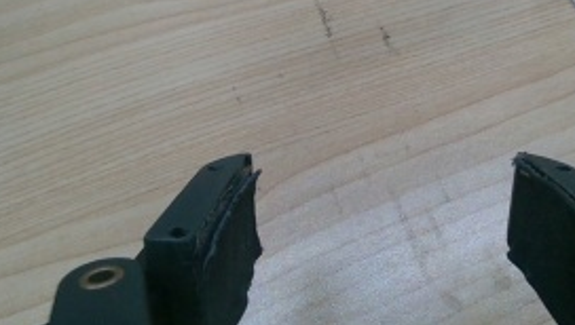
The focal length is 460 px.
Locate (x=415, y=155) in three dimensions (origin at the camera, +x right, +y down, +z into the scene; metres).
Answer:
(0.045, -0.003, 0.156)

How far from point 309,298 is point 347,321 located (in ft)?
0.045

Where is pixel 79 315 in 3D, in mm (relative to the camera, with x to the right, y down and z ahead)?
(-26, 20, 62)

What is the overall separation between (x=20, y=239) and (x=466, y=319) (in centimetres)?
15.4

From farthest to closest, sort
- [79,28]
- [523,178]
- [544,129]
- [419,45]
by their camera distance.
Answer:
[79,28] > [419,45] > [544,129] > [523,178]

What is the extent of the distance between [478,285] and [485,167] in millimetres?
40

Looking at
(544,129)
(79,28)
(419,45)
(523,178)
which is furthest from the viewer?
(79,28)

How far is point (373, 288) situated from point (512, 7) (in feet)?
0.407

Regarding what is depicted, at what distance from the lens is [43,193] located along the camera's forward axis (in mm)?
179

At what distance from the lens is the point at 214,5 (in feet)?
0.667

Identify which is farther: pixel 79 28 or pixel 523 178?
pixel 79 28

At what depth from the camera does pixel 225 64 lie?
18.8 centimetres

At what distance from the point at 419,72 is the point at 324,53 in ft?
0.126

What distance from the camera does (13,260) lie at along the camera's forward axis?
0.555 ft

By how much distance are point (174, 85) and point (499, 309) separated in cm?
14.4

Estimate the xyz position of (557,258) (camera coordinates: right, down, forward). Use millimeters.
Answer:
(49, 18, 78)

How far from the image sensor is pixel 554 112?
0.152 metres

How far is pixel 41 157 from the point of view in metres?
0.186

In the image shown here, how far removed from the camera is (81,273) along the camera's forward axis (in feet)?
0.232

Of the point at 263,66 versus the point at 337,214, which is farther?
the point at 263,66

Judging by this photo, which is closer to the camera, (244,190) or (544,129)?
(244,190)

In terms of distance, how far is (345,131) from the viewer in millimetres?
165

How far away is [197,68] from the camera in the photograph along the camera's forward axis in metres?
0.190
